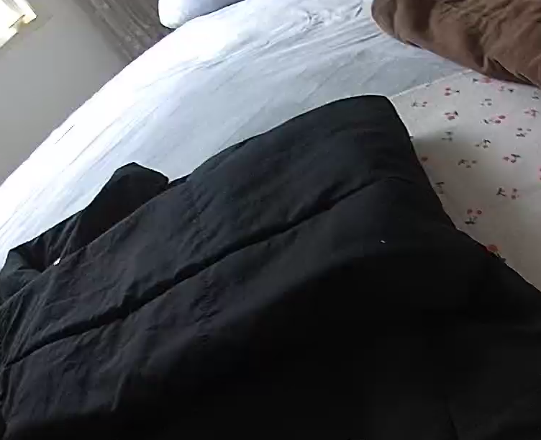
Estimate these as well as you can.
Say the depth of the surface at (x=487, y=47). 35.4 cm, roughly.
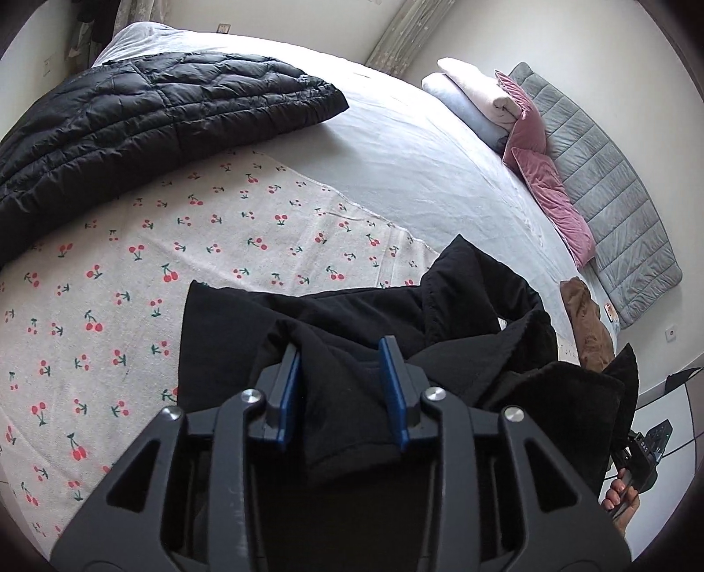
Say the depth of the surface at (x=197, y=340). 14.0 cm, roughly.
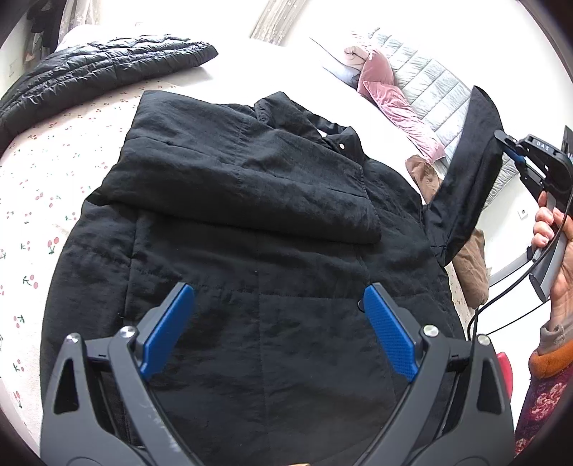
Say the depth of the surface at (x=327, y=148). 35.1 cm, roughly.
